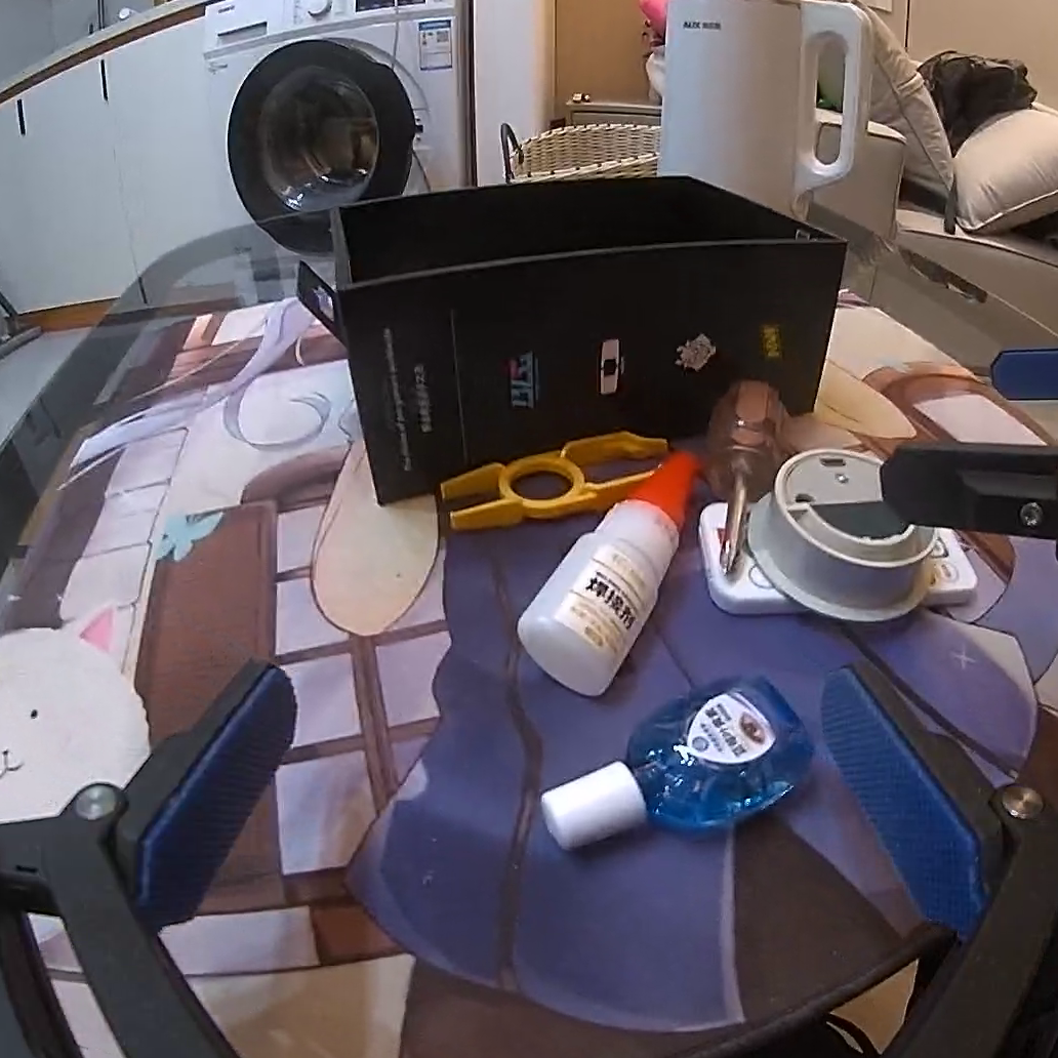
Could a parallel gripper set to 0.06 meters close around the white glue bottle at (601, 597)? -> Yes.
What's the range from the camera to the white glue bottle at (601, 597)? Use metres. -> 0.143
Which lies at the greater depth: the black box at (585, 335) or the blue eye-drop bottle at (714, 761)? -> black box
